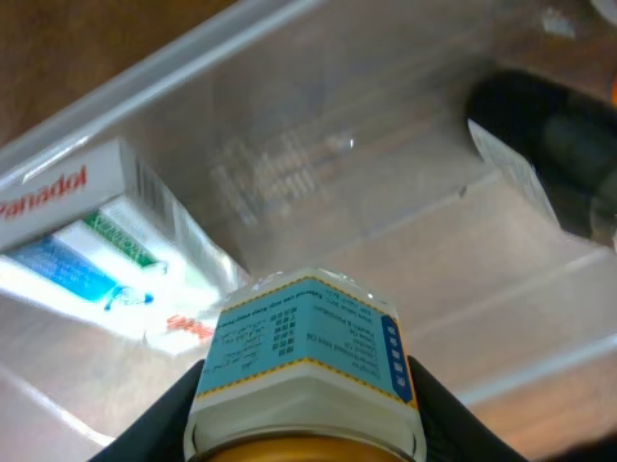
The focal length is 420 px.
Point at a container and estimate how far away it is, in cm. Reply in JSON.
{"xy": [306, 377], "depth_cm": 6.4}
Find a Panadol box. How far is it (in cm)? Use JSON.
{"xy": [84, 241], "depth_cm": 12.4}
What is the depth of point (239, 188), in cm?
19.9
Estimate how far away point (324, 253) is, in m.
0.222
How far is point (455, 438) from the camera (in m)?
0.060
